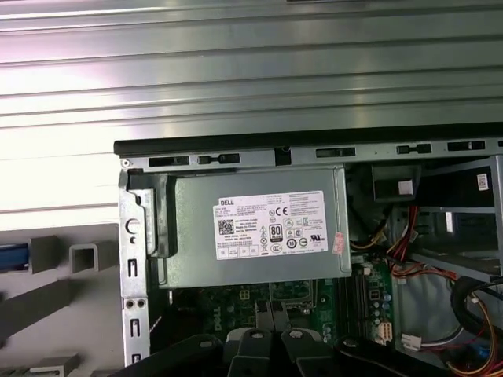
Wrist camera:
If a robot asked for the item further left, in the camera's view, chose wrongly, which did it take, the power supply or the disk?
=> the power supply
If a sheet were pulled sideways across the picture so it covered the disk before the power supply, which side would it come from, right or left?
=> left
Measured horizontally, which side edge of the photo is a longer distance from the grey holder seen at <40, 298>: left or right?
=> right
